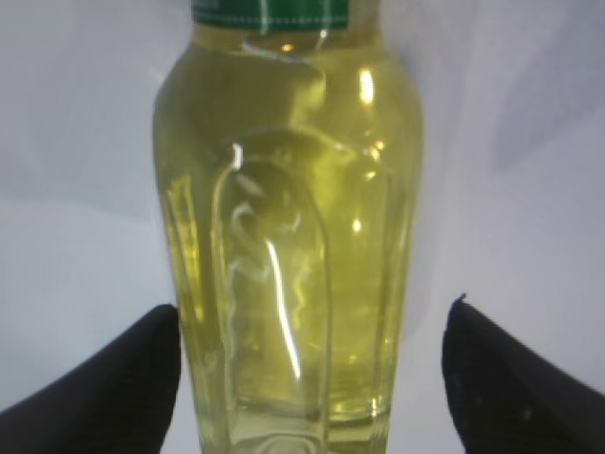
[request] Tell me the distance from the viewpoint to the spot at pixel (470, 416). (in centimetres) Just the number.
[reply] 10.4
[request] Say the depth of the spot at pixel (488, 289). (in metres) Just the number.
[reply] 0.179
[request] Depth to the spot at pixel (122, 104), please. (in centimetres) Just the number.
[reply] 14.9
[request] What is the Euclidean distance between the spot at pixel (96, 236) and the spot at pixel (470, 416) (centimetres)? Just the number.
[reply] 14.0
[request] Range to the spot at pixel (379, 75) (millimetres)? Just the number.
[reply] 139
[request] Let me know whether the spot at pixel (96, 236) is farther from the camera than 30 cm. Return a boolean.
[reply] False
